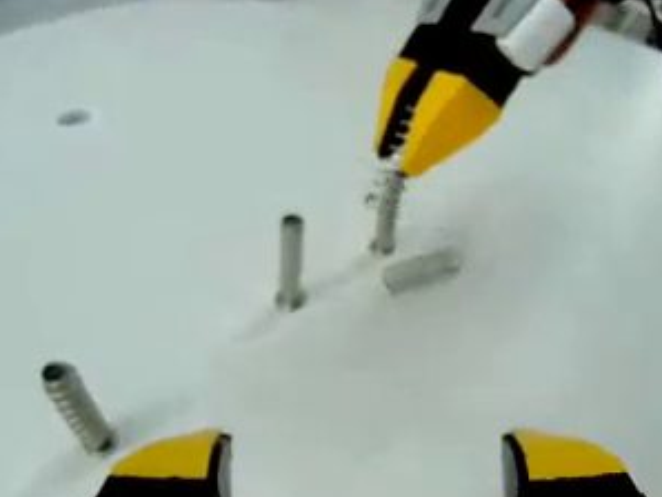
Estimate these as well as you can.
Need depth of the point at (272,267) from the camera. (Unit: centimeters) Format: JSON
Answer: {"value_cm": 28.8}
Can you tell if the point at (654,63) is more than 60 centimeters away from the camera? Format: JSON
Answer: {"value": true}
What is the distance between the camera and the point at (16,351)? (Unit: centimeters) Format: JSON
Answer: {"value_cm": 21.5}
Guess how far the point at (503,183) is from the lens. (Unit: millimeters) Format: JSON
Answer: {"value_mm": 389}
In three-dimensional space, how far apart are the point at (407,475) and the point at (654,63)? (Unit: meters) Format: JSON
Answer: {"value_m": 1.291}
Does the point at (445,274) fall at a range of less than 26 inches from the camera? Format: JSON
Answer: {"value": true}
